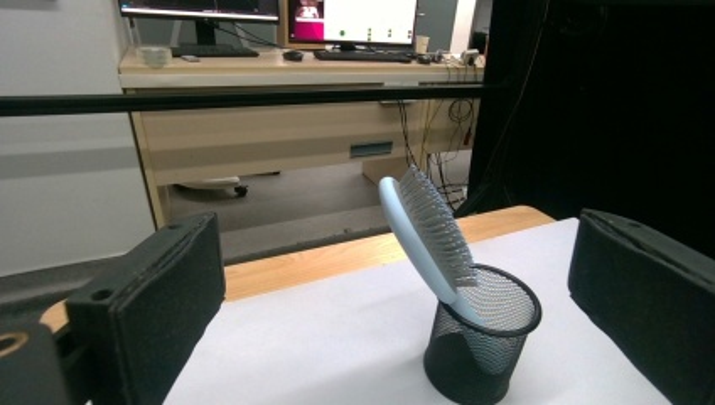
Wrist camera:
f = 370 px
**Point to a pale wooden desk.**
(x=277, y=129)

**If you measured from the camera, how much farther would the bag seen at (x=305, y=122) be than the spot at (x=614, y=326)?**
Not in frame.

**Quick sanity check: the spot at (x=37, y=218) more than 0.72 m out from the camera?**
Yes.

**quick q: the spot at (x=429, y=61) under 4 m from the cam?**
Yes.

